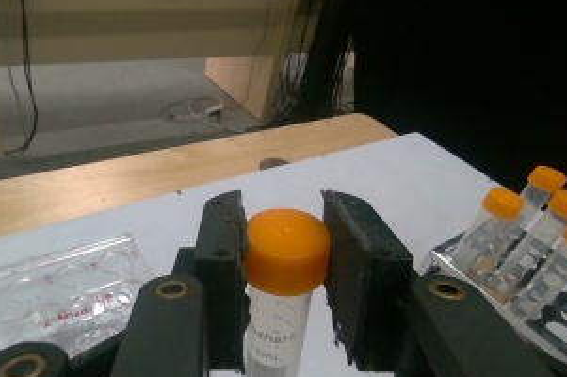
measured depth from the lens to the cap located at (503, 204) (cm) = 25.0
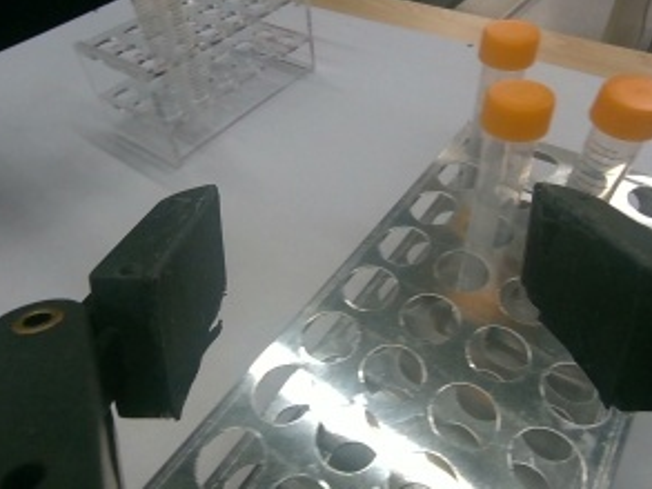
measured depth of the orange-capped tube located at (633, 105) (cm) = 14.2
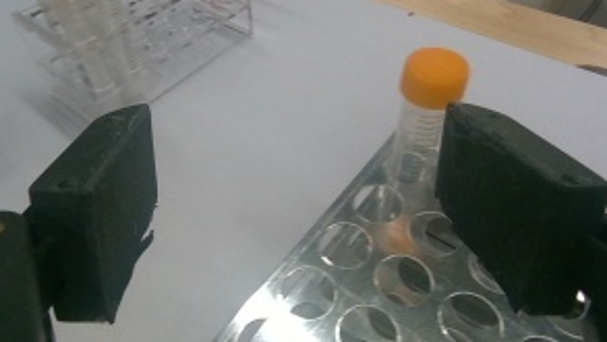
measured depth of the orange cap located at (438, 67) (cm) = 14.7
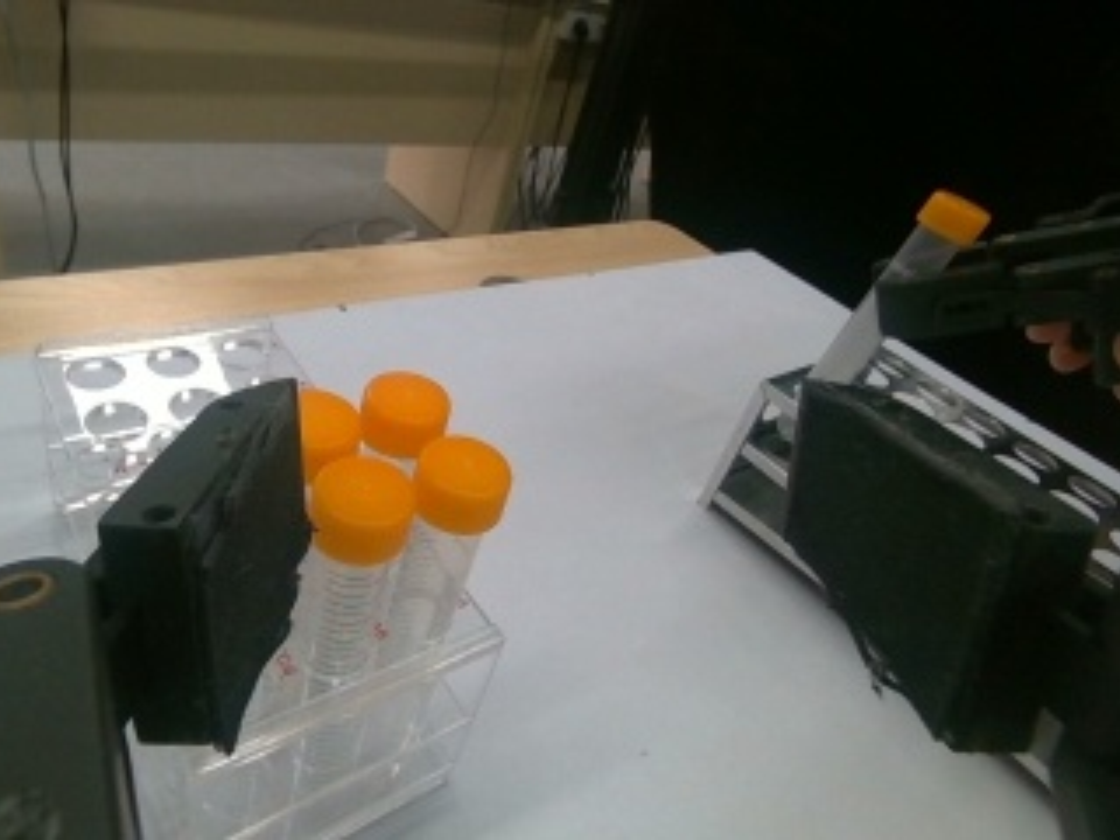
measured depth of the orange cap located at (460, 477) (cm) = 16.0
